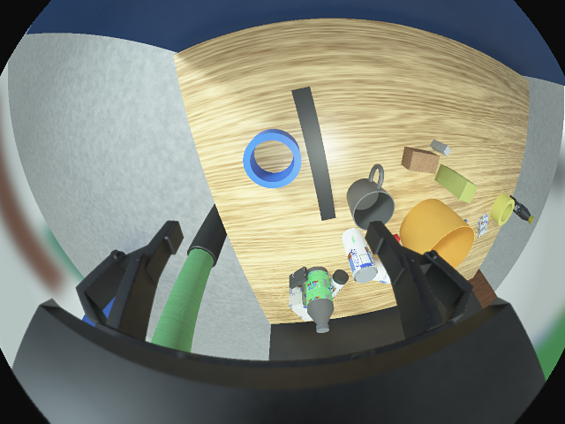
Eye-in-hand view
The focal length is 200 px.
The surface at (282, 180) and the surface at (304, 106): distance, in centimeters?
14
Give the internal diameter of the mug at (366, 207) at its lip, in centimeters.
8
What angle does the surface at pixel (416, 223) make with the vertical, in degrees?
4
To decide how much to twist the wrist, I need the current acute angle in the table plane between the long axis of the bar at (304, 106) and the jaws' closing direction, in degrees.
73
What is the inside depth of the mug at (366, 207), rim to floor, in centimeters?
7
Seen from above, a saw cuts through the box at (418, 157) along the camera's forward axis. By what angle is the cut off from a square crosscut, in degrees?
0
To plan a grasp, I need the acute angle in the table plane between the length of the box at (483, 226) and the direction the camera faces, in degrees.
40
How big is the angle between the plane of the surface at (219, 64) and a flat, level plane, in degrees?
0
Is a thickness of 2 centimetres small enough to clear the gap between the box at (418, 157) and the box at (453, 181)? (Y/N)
Y
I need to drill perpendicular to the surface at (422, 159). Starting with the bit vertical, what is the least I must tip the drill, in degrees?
0
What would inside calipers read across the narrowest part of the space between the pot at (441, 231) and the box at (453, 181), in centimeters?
4
